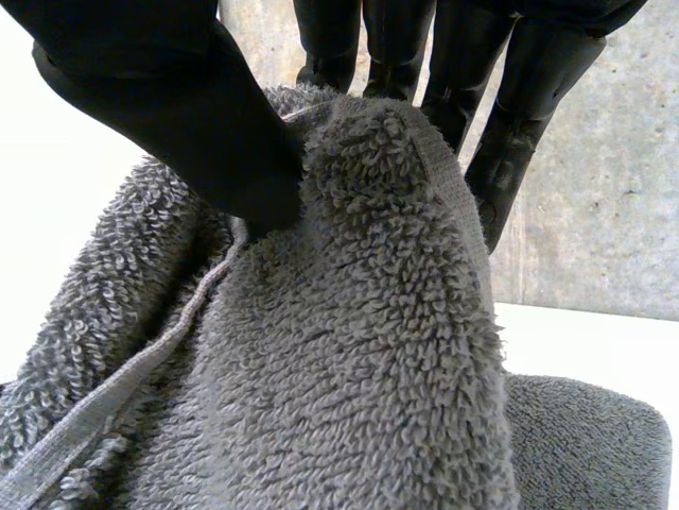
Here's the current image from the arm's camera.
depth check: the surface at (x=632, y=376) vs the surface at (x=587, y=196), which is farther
The surface at (x=587, y=196)
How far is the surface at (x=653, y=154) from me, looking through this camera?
20.1 inches
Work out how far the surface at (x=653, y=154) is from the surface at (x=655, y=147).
0.4 inches
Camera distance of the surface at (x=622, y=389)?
15.5 inches
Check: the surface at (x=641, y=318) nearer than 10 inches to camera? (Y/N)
N
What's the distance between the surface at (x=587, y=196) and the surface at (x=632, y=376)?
10.0 inches
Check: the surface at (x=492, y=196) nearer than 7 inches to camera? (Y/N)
Y
